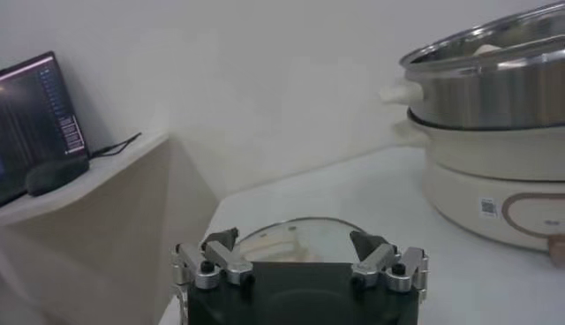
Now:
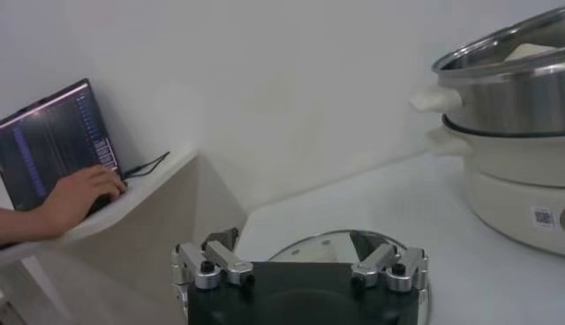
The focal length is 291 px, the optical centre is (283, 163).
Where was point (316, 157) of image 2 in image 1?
[289, 146]
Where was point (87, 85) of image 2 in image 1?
[53, 58]
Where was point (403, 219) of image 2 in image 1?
[367, 208]
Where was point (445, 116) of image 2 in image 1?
[409, 108]
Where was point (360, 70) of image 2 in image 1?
[336, 61]
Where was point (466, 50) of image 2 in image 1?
[433, 48]
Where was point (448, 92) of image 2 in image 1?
[411, 85]
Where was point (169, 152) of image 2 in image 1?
[140, 133]
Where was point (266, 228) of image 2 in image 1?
[235, 214]
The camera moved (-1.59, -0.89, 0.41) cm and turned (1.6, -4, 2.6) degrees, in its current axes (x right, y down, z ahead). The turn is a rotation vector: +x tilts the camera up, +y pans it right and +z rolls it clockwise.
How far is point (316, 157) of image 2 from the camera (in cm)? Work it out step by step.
Match in image 1: (289, 146)
Lens distortion: small
Corrected for the turn = (289, 146) rotated by (-1.6, 4, -2.6) degrees = (309, 153)
Shift in x = 309 - 316 = -7 px, too small to triangulate
Depth by eye ≈ 68.6 cm
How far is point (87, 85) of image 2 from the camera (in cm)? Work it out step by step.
Match in image 1: (53, 58)
Lens distortion: small
Corrected for the turn = (53, 58) rotated by (-1.6, 4, -2.6) degrees = (82, 82)
Shift in x = 82 - 87 = -5 px, too small to triangulate
Depth by eye ≈ 65.7 cm
